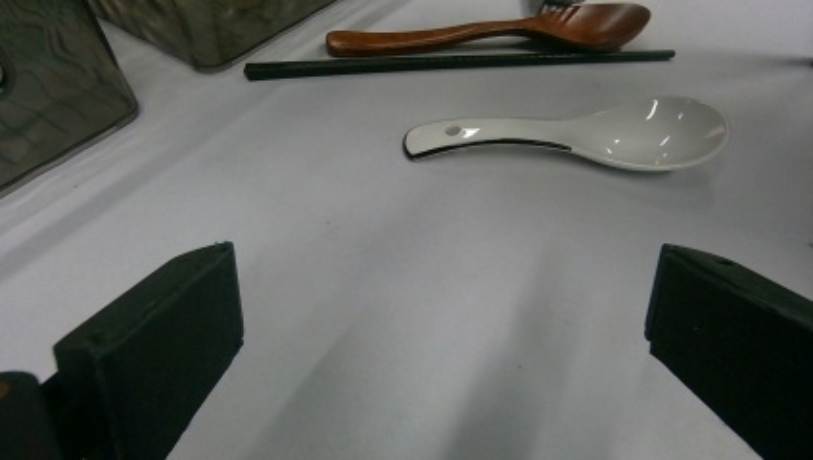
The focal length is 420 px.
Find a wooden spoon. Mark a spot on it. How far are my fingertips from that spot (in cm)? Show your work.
Where the fingertips would meet: at (441, 257), depth ~ 11.4 cm
Wooden spoon: at (587, 27), depth ~ 22.7 cm
Ahead = object depth - fingertip depth = 22.7 - 11.4 = 11.3 cm
Right of the fingertips ~ 9.0 cm
Down from the fingertips ~ -11.9 cm
Total distance = sqrt(ahead**2 + right**2 + down**2) = sqrt(11.3**2 + 9.0**2 + (-11.9)**2) = 18.7 cm
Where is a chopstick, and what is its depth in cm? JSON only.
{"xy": [288, 69], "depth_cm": 19.6}
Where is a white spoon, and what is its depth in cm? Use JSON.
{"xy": [652, 135], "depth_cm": 18.1}
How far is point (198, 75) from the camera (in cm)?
19.4
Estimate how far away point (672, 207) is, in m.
0.17
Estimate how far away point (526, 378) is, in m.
0.13
